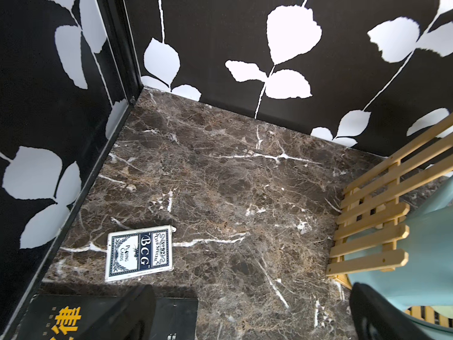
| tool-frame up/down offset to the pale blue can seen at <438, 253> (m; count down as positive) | 0.102 |
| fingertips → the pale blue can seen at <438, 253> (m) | 0.278 |
